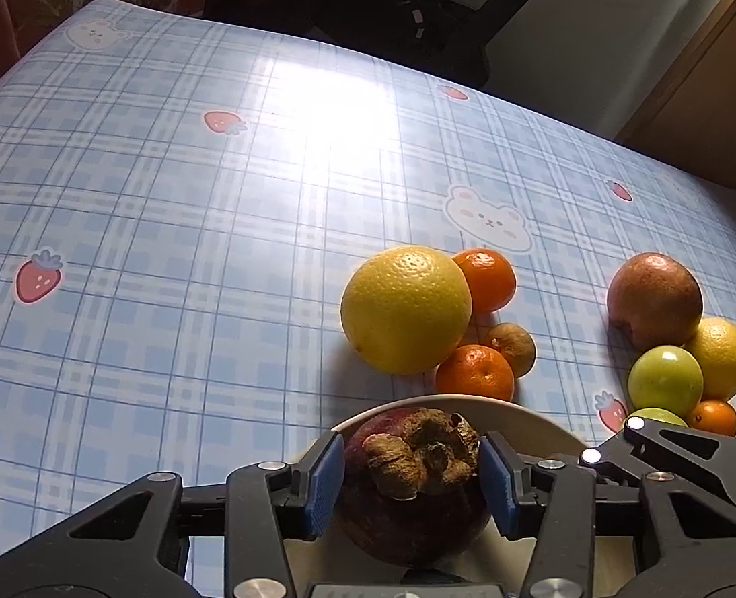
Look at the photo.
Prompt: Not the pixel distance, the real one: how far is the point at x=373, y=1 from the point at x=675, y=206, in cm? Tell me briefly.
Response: ~76.8 centimeters

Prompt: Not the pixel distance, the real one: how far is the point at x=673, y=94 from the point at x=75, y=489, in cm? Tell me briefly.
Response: ~74.3 centimeters

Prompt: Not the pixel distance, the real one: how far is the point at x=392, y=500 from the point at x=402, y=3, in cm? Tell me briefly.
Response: ~81.7 centimeters

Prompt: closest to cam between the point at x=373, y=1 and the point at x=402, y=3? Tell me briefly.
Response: I'd say the point at x=402, y=3.

